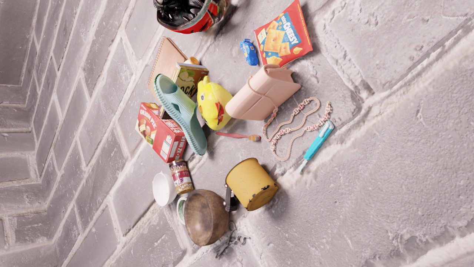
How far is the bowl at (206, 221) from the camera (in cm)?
100.0
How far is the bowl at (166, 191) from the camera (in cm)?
119.6
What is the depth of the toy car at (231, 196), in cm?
94.2
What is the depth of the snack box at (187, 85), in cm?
105.7
